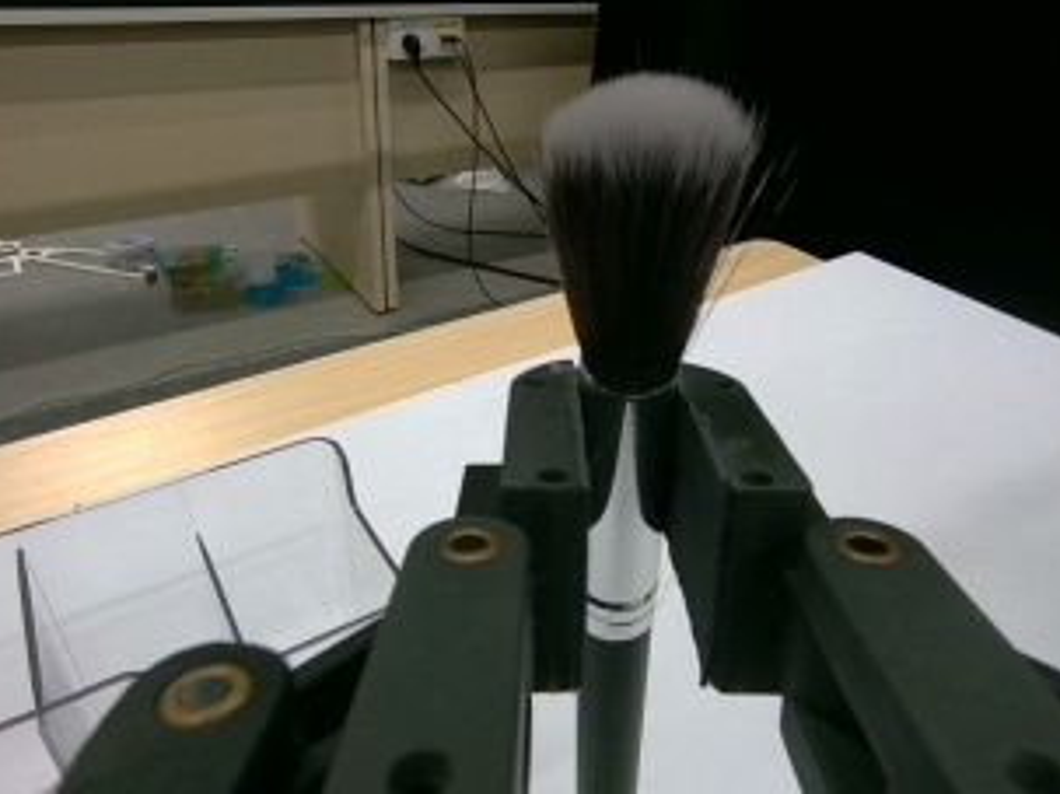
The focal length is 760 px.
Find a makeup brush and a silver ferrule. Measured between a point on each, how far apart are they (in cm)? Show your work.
Makeup brush: at (648, 145), depth ≈ 8.0 cm
Silver ferrule: at (624, 561), depth ≈ 9.7 cm
Difference across the image ≈ 4.8 cm
Depth difference = 9.7 - 8.0 = 1.7 cm
Total distance = sqrt(difference across the image^2 + depth difference^2) = sqrt(4.8^2 + 1.7^2) = 5.1 cm
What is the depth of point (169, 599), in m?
0.215
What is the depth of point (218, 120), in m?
1.340
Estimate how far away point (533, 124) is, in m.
1.756
